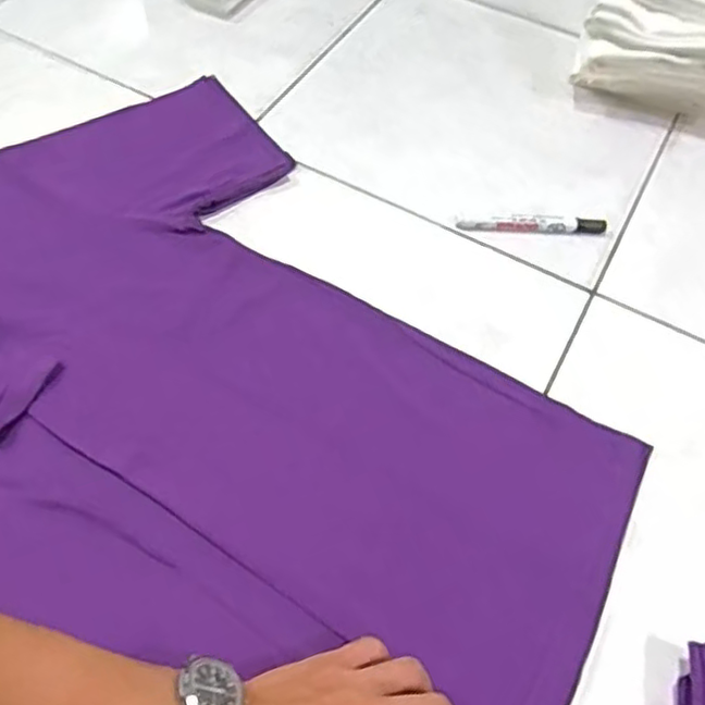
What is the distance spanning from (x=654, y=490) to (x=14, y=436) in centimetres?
50.3

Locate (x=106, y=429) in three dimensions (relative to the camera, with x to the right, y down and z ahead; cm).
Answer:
(-20.2, 6.2, 54.7)

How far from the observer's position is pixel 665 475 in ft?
1.902

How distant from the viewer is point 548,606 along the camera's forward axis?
0.513m

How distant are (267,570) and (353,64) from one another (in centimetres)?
59.6

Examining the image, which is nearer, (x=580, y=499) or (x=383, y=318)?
(x=580, y=499)

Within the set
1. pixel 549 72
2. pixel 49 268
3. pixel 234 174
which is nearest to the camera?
pixel 49 268

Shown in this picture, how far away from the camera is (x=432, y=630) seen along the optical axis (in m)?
0.491

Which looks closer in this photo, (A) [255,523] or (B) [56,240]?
(A) [255,523]

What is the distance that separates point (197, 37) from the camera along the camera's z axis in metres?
0.836

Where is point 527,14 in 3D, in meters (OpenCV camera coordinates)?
(0.209, -0.419, 0.907)

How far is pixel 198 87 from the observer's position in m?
0.781

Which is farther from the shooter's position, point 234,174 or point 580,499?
point 234,174

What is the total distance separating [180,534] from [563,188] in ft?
1.650

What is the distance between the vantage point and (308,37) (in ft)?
2.787

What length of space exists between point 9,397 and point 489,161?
20.14 inches

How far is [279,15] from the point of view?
872mm

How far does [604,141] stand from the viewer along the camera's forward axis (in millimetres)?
782

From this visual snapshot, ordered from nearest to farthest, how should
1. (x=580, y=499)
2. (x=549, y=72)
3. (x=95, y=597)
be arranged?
1. (x=95, y=597)
2. (x=580, y=499)
3. (x=549, y=72)

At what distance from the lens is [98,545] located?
49.8 centimetres

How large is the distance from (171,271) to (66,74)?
35.1 cm

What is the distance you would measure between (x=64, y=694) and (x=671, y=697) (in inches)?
15.29

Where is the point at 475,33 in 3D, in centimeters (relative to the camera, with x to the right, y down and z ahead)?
(14.0, -38.0, 86.3)
